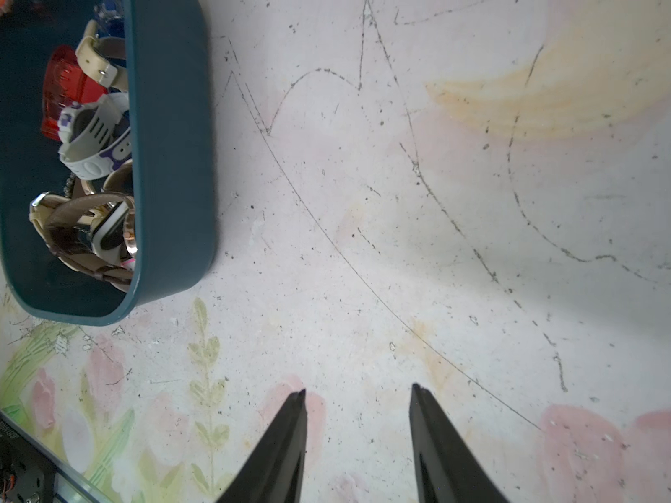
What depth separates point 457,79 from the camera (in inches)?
5.90

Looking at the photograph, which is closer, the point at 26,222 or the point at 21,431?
the point at 26,222

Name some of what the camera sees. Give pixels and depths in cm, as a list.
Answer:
- mat [479,219]: 15.0 cm

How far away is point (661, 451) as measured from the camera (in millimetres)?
123

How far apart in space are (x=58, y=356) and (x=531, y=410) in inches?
17.97

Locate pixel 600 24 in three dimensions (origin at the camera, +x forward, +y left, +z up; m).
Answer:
(0.122, -0.126, 0.100)

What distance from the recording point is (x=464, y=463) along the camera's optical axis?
6.2cm

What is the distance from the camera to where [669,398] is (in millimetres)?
121

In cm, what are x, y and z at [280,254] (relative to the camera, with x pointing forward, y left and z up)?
(20.6, 3.8, -0.2)

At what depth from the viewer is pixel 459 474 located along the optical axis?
60 millimetres

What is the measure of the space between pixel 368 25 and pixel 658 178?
16.8cm

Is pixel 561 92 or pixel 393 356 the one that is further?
pixel 393 356

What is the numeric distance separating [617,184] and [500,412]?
0.406ft

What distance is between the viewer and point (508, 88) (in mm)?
140

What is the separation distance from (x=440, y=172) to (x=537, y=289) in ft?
0.256

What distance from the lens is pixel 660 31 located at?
11.3cm

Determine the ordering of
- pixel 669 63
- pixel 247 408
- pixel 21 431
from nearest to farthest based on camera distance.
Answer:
1. pixel 669 63
2. pixel 247 408
3. pixel 21 431

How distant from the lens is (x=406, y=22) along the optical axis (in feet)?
0.523
